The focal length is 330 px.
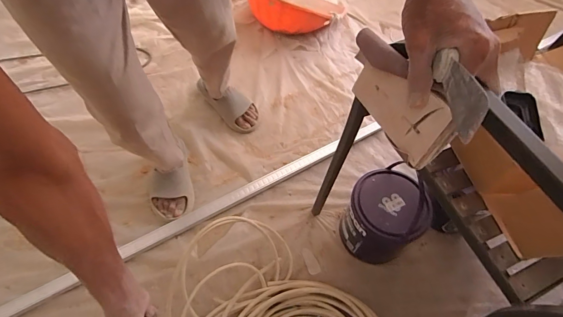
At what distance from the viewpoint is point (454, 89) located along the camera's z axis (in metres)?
0.288

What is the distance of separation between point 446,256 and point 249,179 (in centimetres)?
58.2

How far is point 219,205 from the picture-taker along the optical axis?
0.916 metres

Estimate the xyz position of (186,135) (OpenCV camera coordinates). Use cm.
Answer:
(-30.7, -7.5, 104.9)

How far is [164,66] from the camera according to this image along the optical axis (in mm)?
1198

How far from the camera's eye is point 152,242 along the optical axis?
33.68 inches

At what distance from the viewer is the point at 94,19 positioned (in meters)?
0.447

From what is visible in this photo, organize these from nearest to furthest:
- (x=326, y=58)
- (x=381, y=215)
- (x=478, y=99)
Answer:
1. (x=478, y=99)
2. (x=381, y=215)
3. (x=326, y=58)

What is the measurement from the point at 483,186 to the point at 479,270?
1.567ft

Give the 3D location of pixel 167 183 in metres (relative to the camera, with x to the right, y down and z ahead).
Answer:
(-0.320, 0.071, 0.913)

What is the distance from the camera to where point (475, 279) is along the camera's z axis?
0.810 meters

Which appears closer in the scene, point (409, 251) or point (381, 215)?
point (381, 215)

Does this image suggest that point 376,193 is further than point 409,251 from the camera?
No

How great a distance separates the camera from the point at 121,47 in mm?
498

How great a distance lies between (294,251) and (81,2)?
70.2cm

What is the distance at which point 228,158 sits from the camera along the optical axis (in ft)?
3.357

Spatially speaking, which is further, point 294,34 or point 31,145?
point 294,34

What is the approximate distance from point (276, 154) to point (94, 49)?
0.648 meters

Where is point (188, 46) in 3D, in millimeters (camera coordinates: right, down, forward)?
(-214, -257, 746)

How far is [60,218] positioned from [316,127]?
0.864 m

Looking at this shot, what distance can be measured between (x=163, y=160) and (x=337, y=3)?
3.718ft

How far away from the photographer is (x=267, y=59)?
1292mm

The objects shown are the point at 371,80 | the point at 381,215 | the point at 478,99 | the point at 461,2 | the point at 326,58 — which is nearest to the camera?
the point at 478,99
